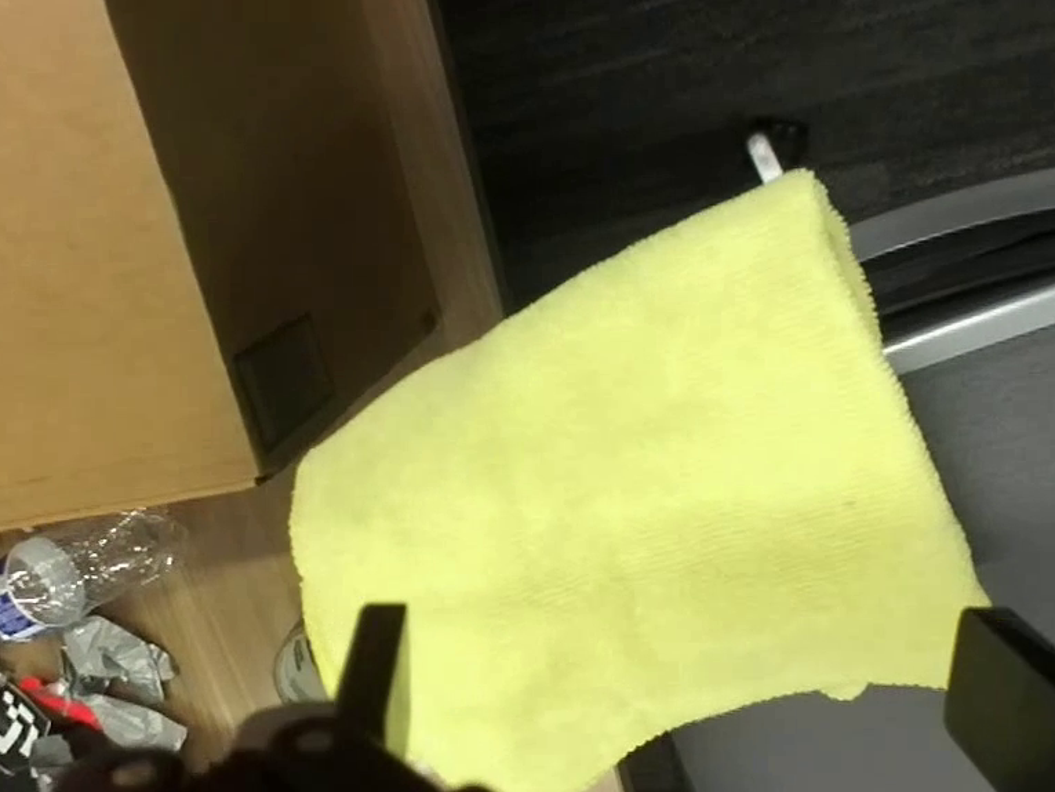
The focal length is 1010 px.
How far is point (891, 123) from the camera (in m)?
1.17
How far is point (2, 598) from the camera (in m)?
0.69
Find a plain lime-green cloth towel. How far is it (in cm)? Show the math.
Position in the image: (632, 494)
Endpoints: (311, 642), (908, 414)
Size in pixels = √((908 - 311)² + (642 - 414)²) = 639 px
Real size ≈ 16.4 cm
Depth = focal length × real size / size in pixels = 1010 × 16.4 / 639 = 25.9 cm
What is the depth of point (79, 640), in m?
0.74
